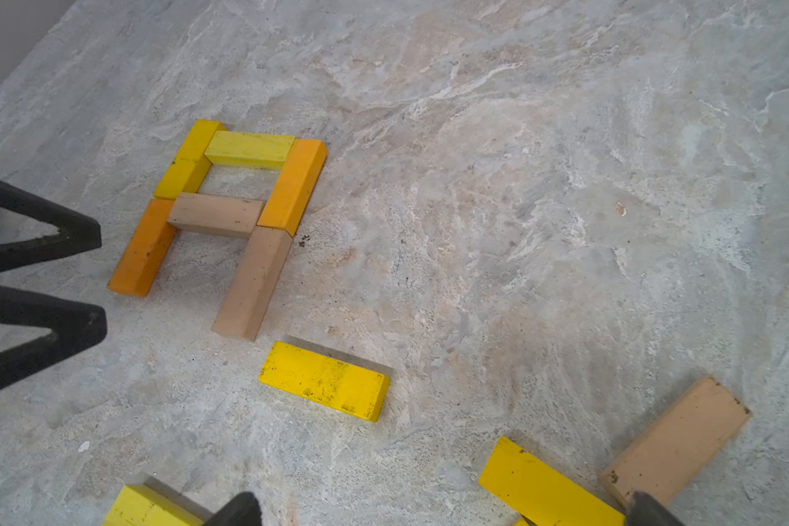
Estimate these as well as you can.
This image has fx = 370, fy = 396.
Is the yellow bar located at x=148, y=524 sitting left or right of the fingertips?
Aligning the TCP with the yellow bar located at x=148, y=524 requires a shift to the left.

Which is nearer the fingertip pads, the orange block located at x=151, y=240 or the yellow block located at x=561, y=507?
Out of the orange block located at x=151, y=240 and the yellow block located at x=561, y=507, the TCP is closer to the yellow block.

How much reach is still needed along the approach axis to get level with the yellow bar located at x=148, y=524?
Ignoring sideways offset, the yellow bar located at x=148, y=524 is ahead of the fingertips along the tool axis by 9.2cm.

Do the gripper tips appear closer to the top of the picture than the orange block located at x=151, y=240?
No.

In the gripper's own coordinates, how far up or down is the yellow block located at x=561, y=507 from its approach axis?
For the arm to point straight at the yellow block located at x=561, y=507, its up/down shift in the tool frame is 10.9cm down.

